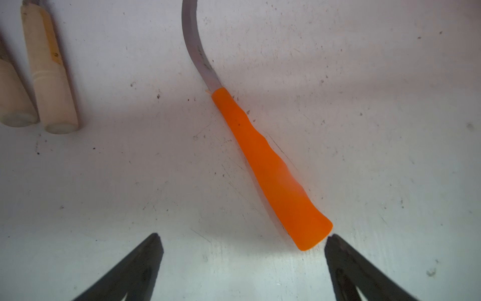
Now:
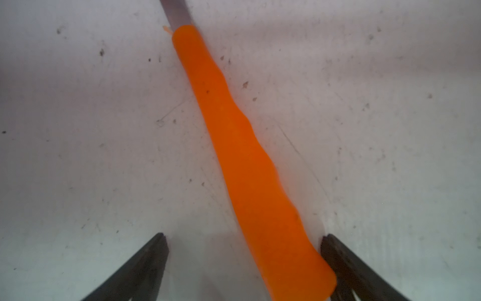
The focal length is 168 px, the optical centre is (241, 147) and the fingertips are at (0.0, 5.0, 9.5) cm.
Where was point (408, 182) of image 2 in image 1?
[353, 167]
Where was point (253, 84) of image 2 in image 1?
[253, 112]
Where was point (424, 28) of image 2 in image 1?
[353, 75]
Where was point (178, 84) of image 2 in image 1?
[207, 113]
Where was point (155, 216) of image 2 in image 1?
[193, 198]
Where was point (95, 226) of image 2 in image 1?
[152, 207]
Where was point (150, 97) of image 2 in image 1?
[189, 122]
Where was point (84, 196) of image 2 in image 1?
[145, 187]
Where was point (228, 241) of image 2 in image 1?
[241, 212]
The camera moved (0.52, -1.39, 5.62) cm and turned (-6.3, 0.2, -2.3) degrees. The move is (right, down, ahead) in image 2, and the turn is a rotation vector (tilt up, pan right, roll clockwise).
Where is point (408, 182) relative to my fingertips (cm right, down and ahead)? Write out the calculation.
In image 1: (353, 167)
Lens distortion: small
Corrected for the turn = (353, 167) rotated by (6.3, -0.2, 2.3) degrees = (351, 153)
Shift in x = 351 - 408 = -57 px
Pixels from centre = 351 - 241 = 110 px
Depth = (focal length * move right - pixels from centre * move ahead) / shift = (168 * 0.52 - 110 * 5.62) / (-57) = (87.36 - 618.2) / (-57) = -530.84 / (-57) = 9.3 cm
Right of the camera = (x - centre x) * depth / focal length = (408 - 241) * 9.3 / 168 = 9.2 cm
Down from the camera = (y - centre y) * depth / focal length = (182 - 147) * 9.3 / 168 = 1.9 cm
From the fingertips = (right, down, depth) - fingertips = (9.2, 1.9, 9.3) - (0.0, 5.0, 9.5) = (9.2, -3.1, -0.2) cm
Between the fingers? no
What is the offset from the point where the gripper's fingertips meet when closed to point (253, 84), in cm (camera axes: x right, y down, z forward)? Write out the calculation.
In image 1: (253, 112)
Lens distortion: small
Corrected for the turn = (253, 112) rotated by (6.3, -0.2, 2.3) degrees = (255, 93)
Shift in y = 93 - 84 = 9 px, too small to triangulate
Estimated depth: about 9.6 cm
Right of the camera: about 0.7 cm
Down from the camera: about -3.4 cm
From the fingertips = (right, down, depth) - fingertips = (0.7, -3.4, 9.6) - (0.0, 5.0, 9.5) = (0.7, -8.4, 0.1) cm
Between the fingers? no
